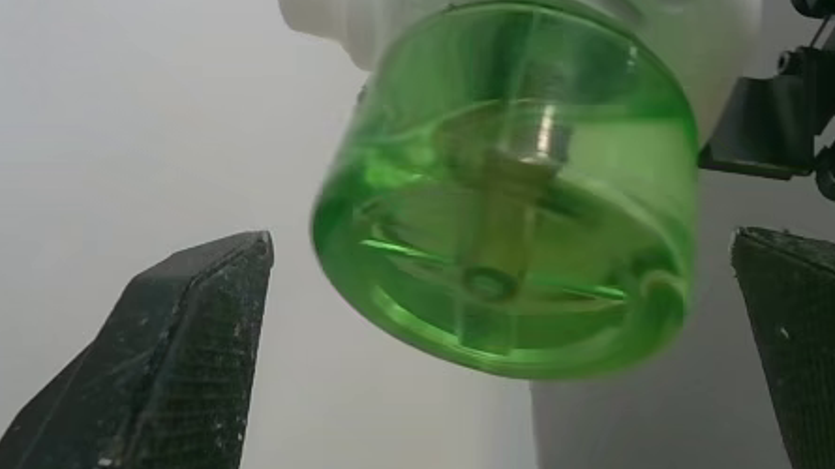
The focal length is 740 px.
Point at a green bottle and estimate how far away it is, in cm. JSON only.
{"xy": [503, 214], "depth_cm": 8.4}
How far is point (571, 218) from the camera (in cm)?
8.3
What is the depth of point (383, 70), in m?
0.094
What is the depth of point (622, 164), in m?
0.081
